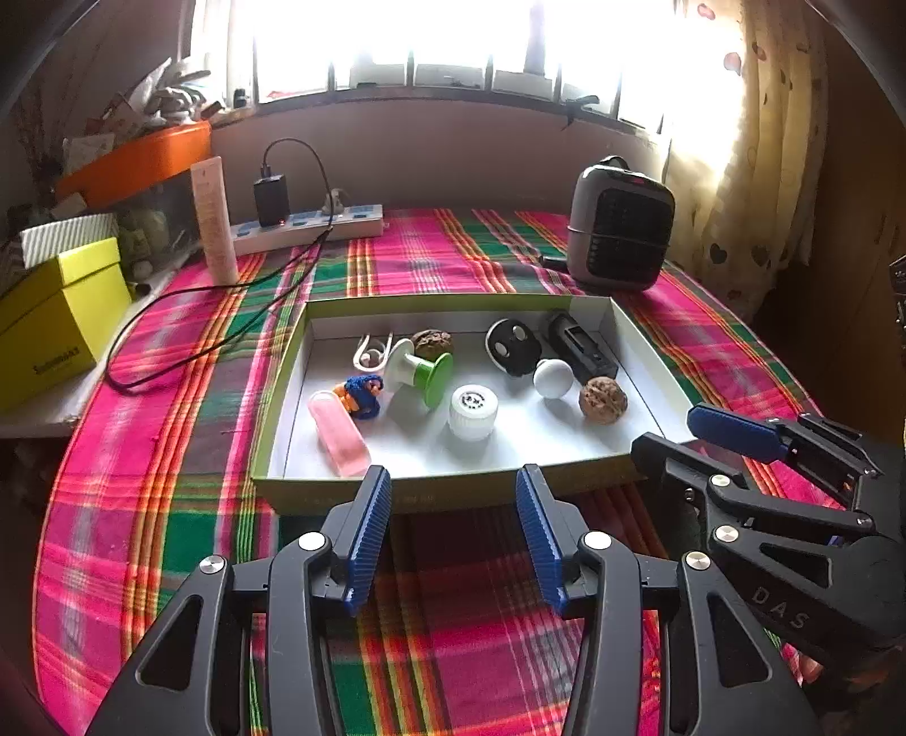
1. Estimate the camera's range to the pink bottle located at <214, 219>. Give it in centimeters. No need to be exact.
around 26 centimeters
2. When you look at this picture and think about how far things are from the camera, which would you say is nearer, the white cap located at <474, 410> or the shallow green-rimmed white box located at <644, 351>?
the white cap
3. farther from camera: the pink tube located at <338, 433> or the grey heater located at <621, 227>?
the grey heater
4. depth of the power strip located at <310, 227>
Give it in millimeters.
around 383 millimeters
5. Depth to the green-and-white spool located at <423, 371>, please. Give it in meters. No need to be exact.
around 0.20 meters
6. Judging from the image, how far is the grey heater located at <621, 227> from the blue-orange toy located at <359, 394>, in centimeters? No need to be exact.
around 29 centimeters
